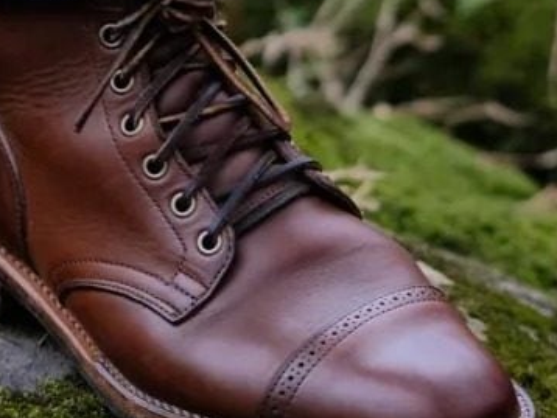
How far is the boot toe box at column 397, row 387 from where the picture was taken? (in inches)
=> approximately 38.3 in
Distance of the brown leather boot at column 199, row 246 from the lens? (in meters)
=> approximately 1.025 m
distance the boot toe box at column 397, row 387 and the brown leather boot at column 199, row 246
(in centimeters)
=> approximately 11.6 cm
